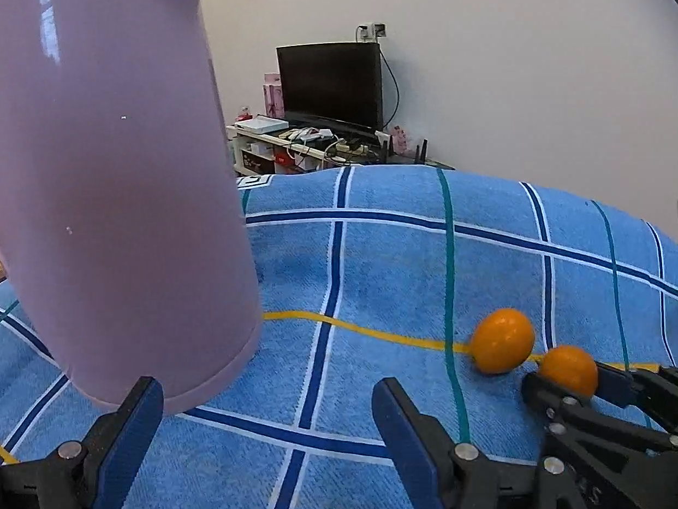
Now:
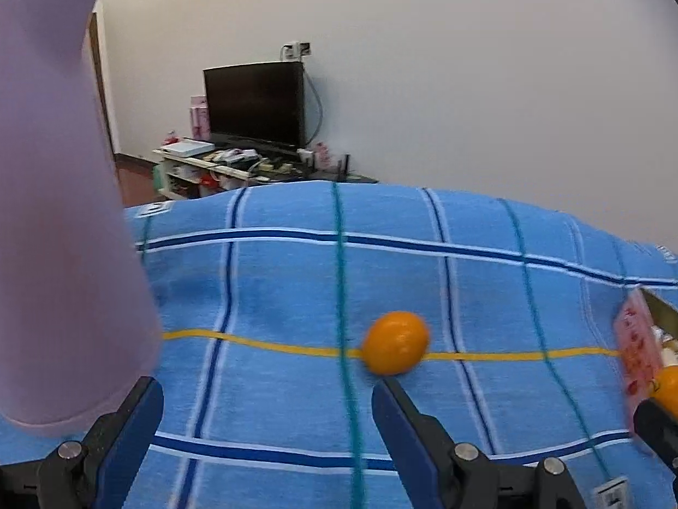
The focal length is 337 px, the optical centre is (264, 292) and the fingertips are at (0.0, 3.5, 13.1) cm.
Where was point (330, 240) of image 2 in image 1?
[439, 228]
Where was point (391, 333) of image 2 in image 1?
[502, 331]
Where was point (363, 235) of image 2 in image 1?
[471, 226]
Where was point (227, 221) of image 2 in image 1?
[334, 200]
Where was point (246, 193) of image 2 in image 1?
[350, 172]
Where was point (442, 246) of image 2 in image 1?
[545, 245]
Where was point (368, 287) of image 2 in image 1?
[475, 281]
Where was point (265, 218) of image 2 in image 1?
[374, 200]
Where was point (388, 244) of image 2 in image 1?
[494, 238]
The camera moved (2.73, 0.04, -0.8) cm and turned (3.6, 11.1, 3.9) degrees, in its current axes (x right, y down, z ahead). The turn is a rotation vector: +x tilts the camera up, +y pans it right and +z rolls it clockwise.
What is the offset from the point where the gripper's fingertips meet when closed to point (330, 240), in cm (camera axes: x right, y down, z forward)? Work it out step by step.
Match in image 1: (439, 228)
Lens distortion: too large to triangulate
Estimated depth ≈ 22.6 cm
Right of the camera = (x - centre x) × depth / focal length = (330 - 264) × 22.6 / 337 = 4.4 cm
Down from the camera = (y - centre y) × depth / focal length = (240 - 292) × 22.6 / 337 = -3.5 cm
From the fingertips = (right, down, depth) - fingertips = (4.4, -3.5, 22.6) - (0.0, 3.5, 13.1) = (4.4, -7.0, 9.5) cm
Between the fingers? no
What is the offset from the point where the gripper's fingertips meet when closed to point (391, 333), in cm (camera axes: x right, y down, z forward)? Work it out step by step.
Match in image 1: (502, 331)
Lens distortion: too large to triangulate
Estimated depth ≈ 17.1 cm
Right of the camera ≈ 6.8 cm
Down from the camera ≈ 2.2 cm
From the fingertips = (right, down, depth) - fingertips = (6.8, 2.2, 17.1) - (0.0, 3.5, 13.1) = (6.8, -1.3, 4.0) cm
Between the fingers? no
